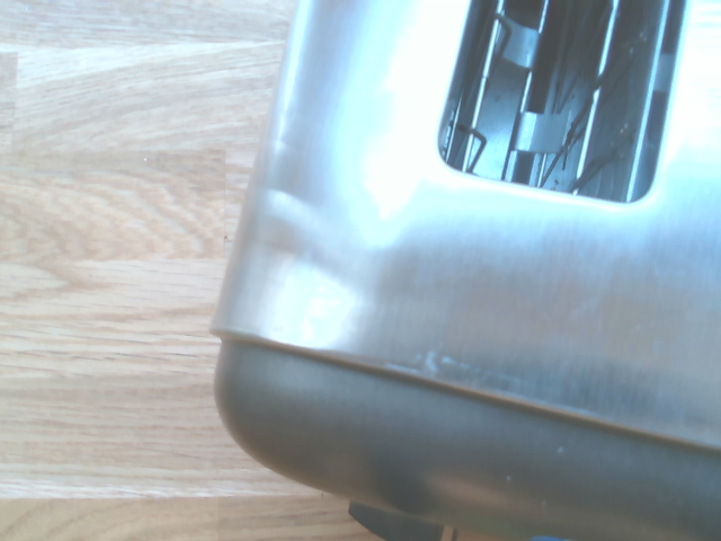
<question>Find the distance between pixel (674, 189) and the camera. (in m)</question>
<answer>0.137 m</answer>
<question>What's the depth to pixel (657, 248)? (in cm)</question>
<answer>13.6 cm</answer>
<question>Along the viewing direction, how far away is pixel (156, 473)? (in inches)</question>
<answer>11.0 in</answer>
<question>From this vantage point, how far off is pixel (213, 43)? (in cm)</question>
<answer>30.3 cm</answer>
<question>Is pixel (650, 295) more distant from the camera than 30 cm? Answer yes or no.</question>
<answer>no</answer>
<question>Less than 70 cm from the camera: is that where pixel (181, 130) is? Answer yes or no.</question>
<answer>yes</answer>
